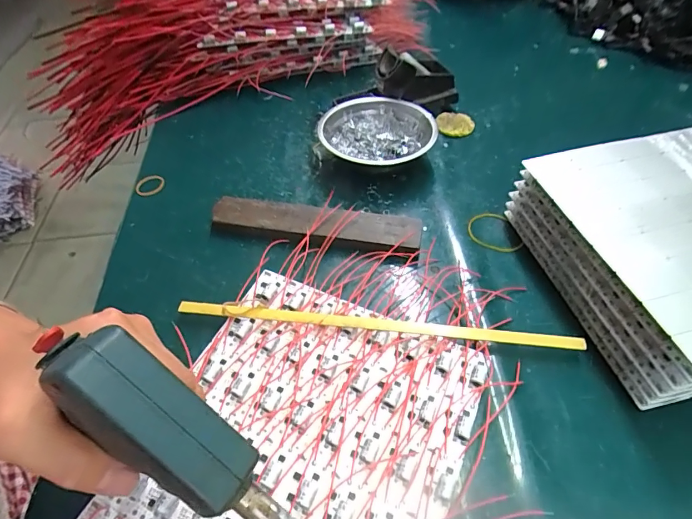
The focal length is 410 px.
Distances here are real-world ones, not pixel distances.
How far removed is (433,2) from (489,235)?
1.403 feet

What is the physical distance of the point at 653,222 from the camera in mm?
312

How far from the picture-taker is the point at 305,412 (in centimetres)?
28.7

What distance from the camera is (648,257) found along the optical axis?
0.289 m

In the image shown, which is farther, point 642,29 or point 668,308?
point 642,29

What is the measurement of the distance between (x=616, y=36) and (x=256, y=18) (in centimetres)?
54.6

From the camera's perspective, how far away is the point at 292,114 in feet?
1.885

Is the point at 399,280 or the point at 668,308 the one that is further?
the point at 399,280

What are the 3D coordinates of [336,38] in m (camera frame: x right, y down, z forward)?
(-0.014, -0.321, 0.600)

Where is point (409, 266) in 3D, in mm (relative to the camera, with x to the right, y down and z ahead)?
(58, 6, 376)

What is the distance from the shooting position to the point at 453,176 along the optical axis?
461 millimetres

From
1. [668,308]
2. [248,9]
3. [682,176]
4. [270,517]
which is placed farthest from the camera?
[248,9]

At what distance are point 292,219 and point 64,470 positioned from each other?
0.869 ft

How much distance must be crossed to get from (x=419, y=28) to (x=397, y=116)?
0.751ft

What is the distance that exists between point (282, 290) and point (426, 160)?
0.234 m

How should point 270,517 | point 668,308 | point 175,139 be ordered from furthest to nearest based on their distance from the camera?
1. point 175,139
2. point 668,308
3. point 270,517

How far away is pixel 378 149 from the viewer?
1.605 feet

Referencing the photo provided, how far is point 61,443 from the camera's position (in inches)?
6.88

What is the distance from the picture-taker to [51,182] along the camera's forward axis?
1.624m

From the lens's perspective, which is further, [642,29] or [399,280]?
[642,29]

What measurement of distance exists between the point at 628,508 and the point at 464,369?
0.406 feet

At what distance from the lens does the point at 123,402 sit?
14.7cm

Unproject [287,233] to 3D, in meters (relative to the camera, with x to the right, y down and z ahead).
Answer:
(-0.055, -0.024, 0.389)
